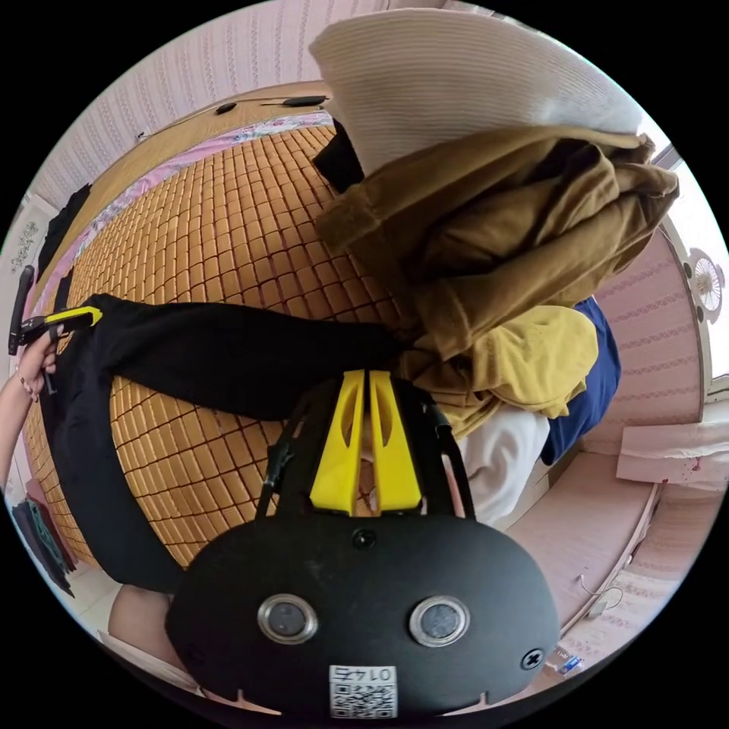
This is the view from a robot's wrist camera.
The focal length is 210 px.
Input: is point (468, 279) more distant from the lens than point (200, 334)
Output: no
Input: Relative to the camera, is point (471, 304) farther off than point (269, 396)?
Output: no
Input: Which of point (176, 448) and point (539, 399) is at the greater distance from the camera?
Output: point (176, 448)
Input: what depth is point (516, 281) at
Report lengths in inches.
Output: 3.1 inches
